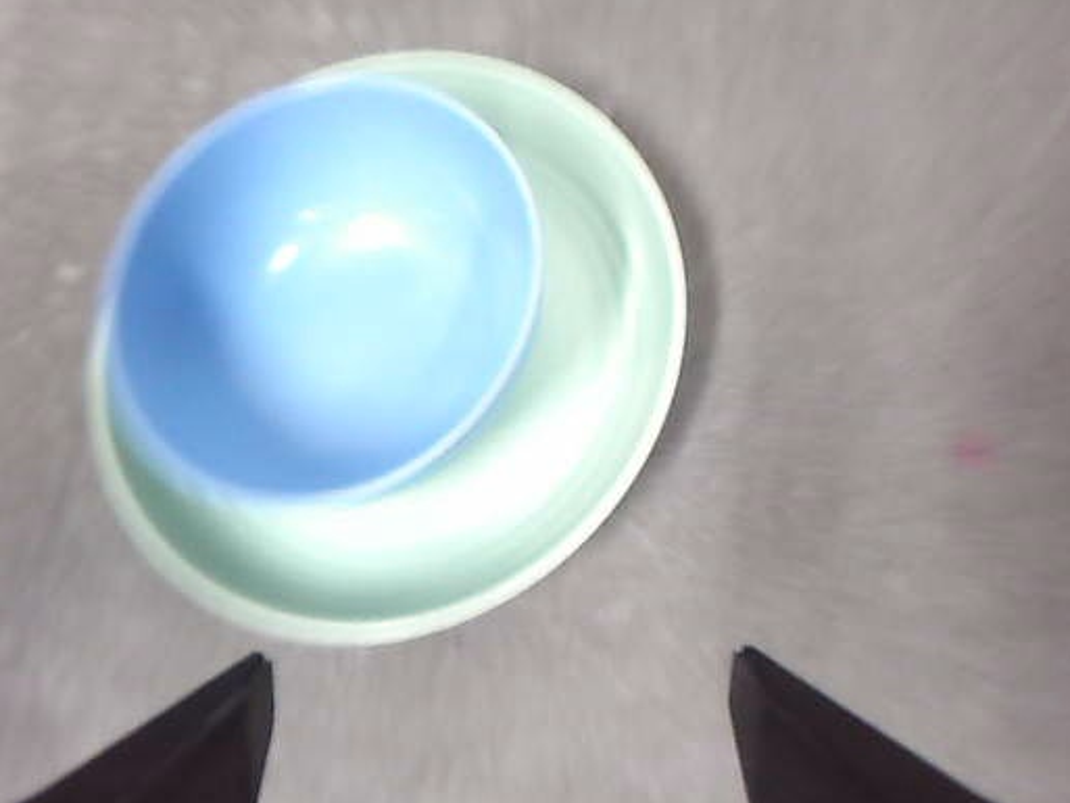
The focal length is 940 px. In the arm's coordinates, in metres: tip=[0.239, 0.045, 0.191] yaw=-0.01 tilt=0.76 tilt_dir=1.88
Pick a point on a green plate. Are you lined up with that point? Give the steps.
Green plate: pixel (414, 562)
Where the gripper would land, going straight down: (662, 745)
Gap right in the image ≈ -0.075 m
Gap up in the image ≈ 0.056 m
Image right, in the arm's axes = (cos(yaw), sin(yaw)) = (cos(-0.01), sin(-0.01)) = (1.000, -0.010)
Image up, in the arm's axes = (-sin(yaw), cos(yaw)) = (0.010, 1.000)
Move = gap right × image right + gap up × image up = -0.075 × (1.000, -0.010) + 0.056 × (0.010, 1.000) = (-0.074, 0.057) m
New position = tip + move = (0.239, 0.045) + (-0.074, 0.057) = (0.165, 0.102) m
Distance to move = √((-0.074)² + 0.057²) = 0.093 m
Lined up (within 0.02 m)? 0.093 ≥ 0.02, so no
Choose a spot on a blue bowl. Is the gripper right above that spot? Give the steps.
Blue bowl: pixel (326, 270)
Where the gripper would land, going straight down: (662, 745)
Gap right in the image ≈ -0.111 m
Gap up in the image ≈ 0.166 m
Image right, in the arm's axes = (cos(yaw), sin(yaw)) = (cos(-0.01), sin(-0.01)) = (1.000, -0.010)
Image up, in the arm's axes = (-sin(yaw), cos(yaw)) = (0.010, 1.000)
Move = gap right × image right + gap up × image up = -0.111 × (1.000, -0.010) + 0.166 × (0.010, 1.000) = (-0.109, 0.167) m
New position = tip + move = (0.239, 0.045) + (-0.109, 0.167) = (0.130, 0.212) m
Distance to move = √((-0.109)² + 0.167²) = 0.199 m
Lined up (within 0.02 m)? 0.199 ≥ 0.02, so no
